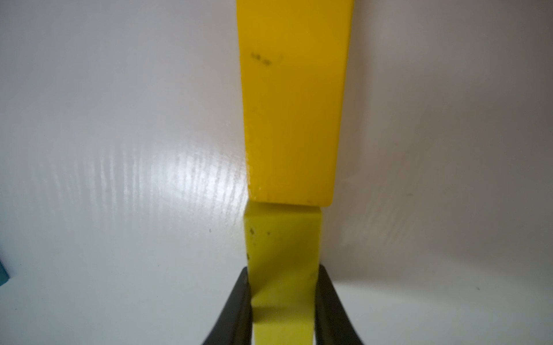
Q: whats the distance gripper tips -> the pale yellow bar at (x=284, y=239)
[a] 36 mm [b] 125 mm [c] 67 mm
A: [a]
